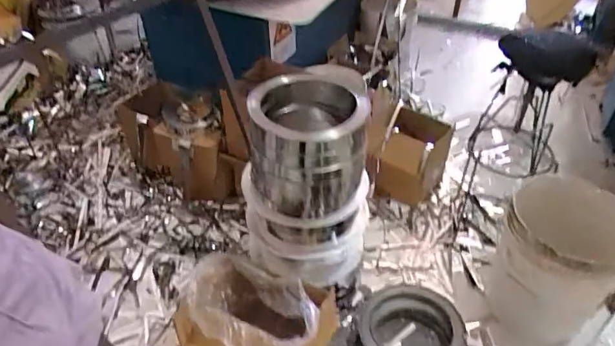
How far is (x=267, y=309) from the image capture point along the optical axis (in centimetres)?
109.6

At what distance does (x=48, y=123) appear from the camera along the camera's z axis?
7.124 feet

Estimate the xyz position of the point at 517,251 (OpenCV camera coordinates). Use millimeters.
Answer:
(551, 206, 1233)

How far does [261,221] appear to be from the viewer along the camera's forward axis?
3.553ft

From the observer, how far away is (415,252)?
5.445ft

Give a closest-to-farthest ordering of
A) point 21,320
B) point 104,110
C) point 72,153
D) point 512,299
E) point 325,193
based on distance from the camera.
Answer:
point 21,320 → point 325,193 → point 512,299 → point 72,153 → point 104,110

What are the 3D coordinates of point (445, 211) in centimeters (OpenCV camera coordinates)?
(53.4, 14.9, 181.6)

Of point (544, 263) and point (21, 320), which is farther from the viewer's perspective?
point (544, 263)

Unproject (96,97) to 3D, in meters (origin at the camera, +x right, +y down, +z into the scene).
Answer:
(-1.011, -0.361, 2.250)

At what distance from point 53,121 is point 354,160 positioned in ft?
5.753

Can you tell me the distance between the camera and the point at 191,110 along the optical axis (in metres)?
1.670

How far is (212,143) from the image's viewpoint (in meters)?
1.599

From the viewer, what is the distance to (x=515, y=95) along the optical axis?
79.59 inches

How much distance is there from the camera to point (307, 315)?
37.73 inches

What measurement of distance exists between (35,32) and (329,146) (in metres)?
2.007

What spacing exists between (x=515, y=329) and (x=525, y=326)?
0.032 metres

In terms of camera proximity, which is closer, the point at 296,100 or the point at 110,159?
the point at 296,100

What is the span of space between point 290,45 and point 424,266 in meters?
0.915

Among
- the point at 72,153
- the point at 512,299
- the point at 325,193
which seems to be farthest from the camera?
the point at 72,153

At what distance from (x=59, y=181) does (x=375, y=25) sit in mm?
1602

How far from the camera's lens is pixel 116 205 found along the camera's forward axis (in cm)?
179.4

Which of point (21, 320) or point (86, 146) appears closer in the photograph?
point (21, 320)

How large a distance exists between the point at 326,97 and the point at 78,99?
177.0 cm
